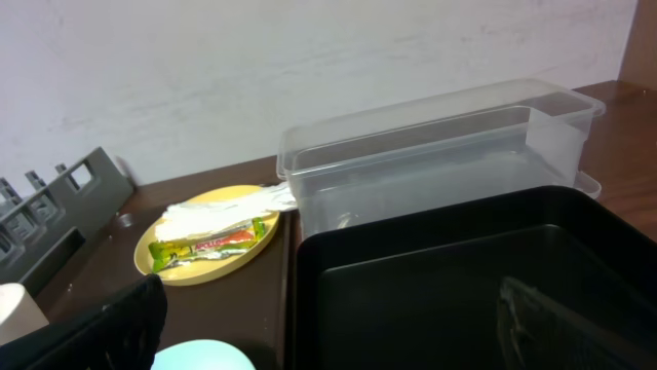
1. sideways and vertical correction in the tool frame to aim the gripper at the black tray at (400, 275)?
right 7.0 cm, then down 13.8 cm
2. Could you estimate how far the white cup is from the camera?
26.4 cm
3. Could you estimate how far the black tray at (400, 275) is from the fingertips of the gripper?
23.5 cm
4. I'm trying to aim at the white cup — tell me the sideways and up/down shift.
left 24.1 cm, then down 13.7 cm
